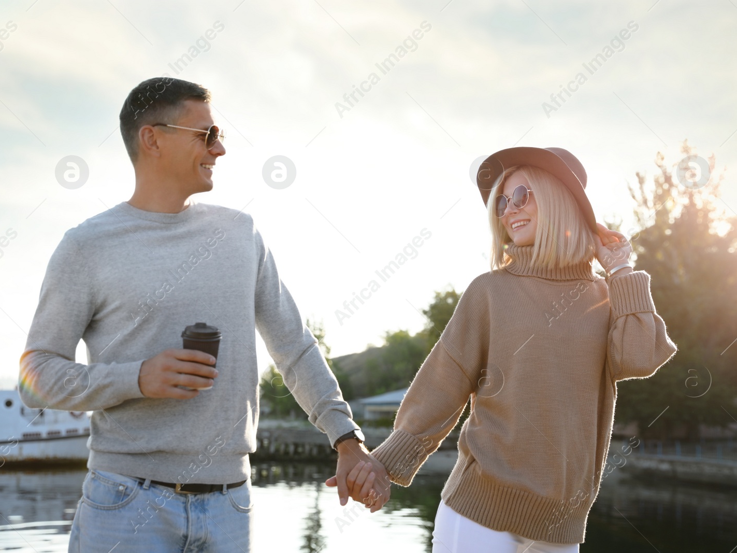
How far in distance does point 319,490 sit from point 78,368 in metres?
31.6

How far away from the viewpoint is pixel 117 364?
2.29 meters

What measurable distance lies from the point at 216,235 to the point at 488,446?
4.13 feet

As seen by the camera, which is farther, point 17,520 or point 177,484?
point 17,520

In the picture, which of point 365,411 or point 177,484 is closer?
point 177,484

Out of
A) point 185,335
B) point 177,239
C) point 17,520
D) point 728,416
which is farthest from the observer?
point 728,416

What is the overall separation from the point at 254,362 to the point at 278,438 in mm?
43378

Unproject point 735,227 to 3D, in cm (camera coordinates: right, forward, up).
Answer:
(1831, 3544, 243)

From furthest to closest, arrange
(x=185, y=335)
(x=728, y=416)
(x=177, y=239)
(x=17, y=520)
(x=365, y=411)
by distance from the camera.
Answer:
(x=365, y=411), (x=728, y=416), (x=17, y=520), (x=177, y=239), (x=185, y=335)

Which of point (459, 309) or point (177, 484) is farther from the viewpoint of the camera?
point (459, 309)

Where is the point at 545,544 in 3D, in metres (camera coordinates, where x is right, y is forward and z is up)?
(0.63, 2.54, -0.95)

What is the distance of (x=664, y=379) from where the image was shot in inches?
1297

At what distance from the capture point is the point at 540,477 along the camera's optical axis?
2515 mm

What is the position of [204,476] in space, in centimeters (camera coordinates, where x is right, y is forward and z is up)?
(-52, 231, -64)

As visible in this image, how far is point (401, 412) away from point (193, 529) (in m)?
0.99

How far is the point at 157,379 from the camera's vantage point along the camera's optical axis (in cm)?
220

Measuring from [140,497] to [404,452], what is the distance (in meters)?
1.06

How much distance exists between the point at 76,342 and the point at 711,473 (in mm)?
31194

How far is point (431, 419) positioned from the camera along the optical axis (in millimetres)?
2872

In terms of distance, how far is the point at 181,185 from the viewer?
2.68 metres

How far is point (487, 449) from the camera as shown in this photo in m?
2.60

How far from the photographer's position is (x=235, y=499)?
2390 mm

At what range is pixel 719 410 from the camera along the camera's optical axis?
3274cm
